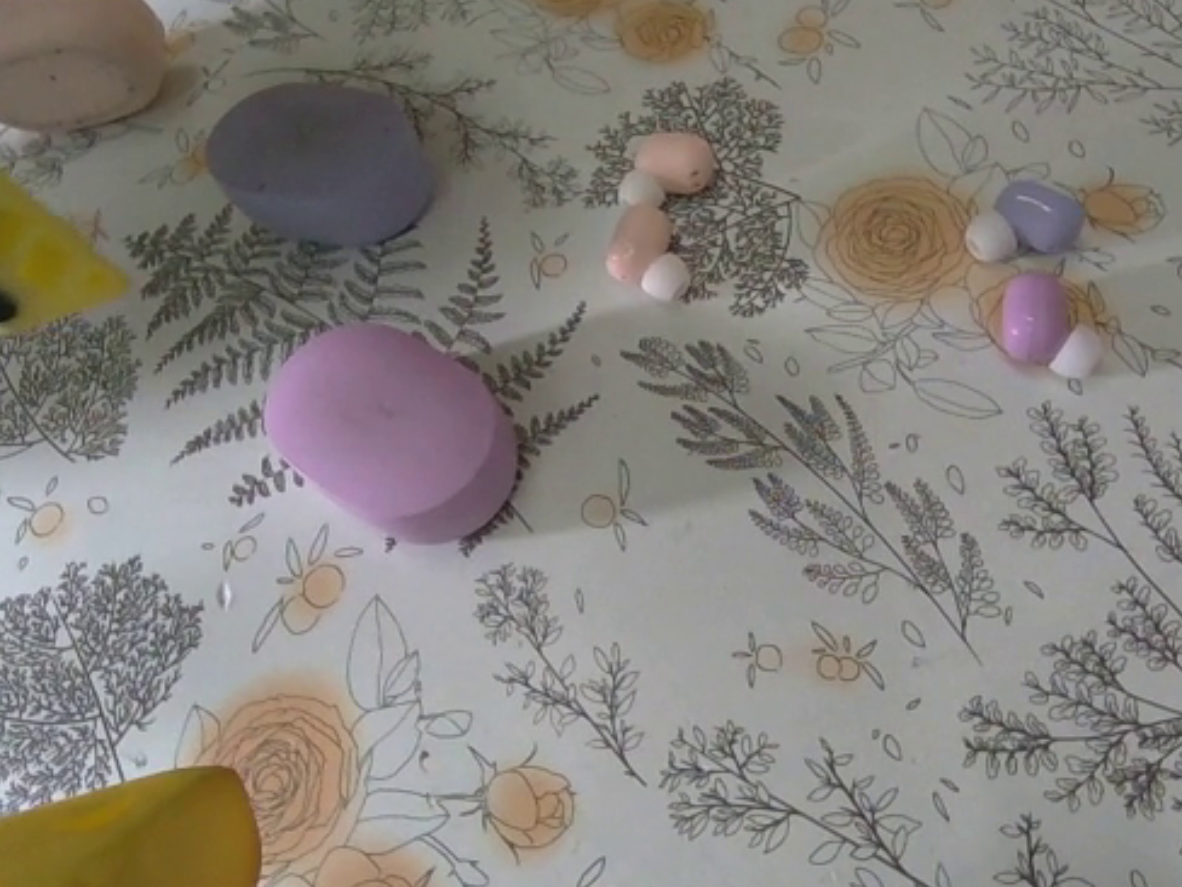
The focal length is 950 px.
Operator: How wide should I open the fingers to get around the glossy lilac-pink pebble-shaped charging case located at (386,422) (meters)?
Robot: Width-wise, the glossy lilac-pink pebble-shaped charging case located at (386,422) comes in at 0.040 m.
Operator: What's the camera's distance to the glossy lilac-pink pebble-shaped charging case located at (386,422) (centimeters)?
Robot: The distance from the camera to the glossy lilac-pink pebble-shaped charging case located at (386,422) is 20.6 cm.
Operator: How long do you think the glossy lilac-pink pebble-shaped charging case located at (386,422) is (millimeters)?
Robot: Based on the photo, the length of the glossy lilac-pink pebble-shaped charging case located at (386,422) is estimated at 60 mm.
